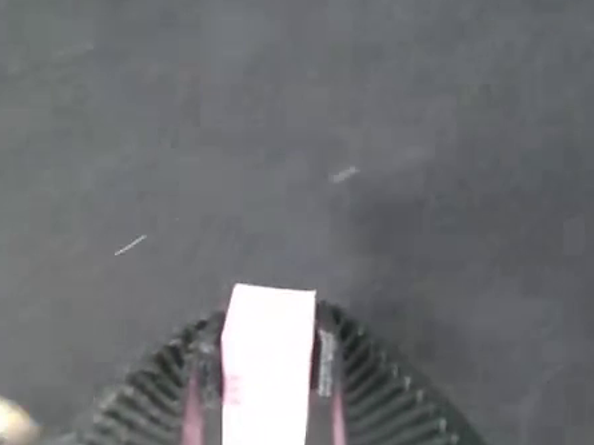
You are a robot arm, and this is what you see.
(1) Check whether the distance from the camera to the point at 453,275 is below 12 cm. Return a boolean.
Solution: False
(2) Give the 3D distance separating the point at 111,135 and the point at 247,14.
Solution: 4.4 cm
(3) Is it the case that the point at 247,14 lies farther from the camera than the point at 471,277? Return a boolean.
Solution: False
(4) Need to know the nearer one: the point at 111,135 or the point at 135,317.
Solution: The point at 111,135
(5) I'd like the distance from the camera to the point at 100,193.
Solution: 15.5 cm
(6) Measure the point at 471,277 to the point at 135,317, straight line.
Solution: 9.4 cm
